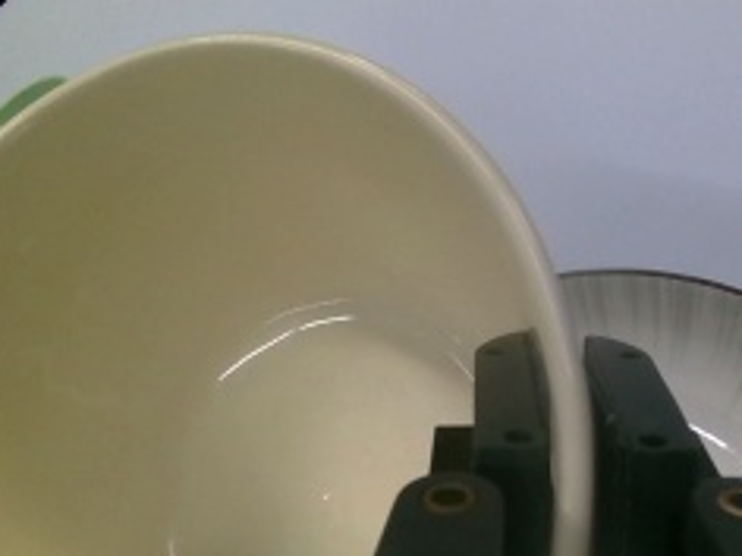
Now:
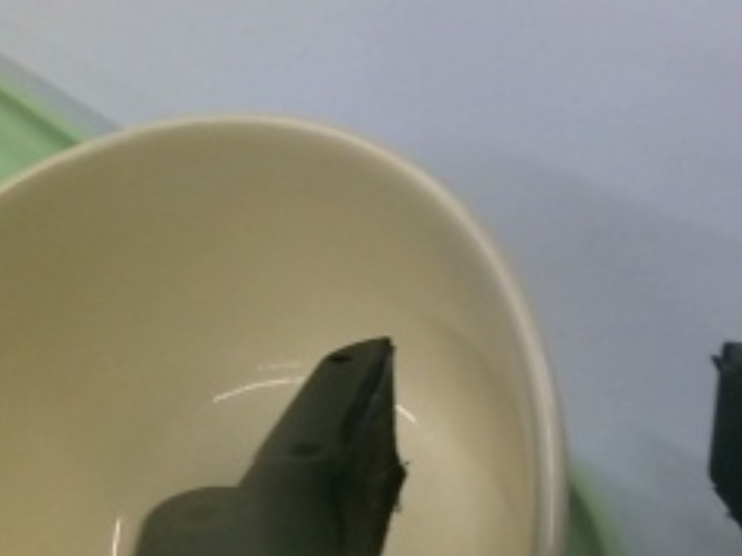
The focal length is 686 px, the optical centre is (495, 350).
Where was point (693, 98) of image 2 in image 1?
[504, 57]
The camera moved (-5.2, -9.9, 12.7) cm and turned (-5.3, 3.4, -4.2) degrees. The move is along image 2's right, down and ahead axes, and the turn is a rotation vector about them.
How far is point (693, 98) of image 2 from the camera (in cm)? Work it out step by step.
Same point in image 1: (504, 57)
Lens distortion: small
Corrected for the turn = (504, 57) rotated by (5.3, -3.4, 4.2) degrees = (488, -21)
Parallax in x = 488 - 693 = -205 px
Pixels from centre = 488 - 495 = -7 px
Depth = (focal length * move right - pixels from centre * move ahead) / parallax = (686 * (-5.2) - (-7) * 12.7) / (-205) = (-3567.2 - (-88.9)) / (-205) = -3478.3 / (-205) = 17.0 cm
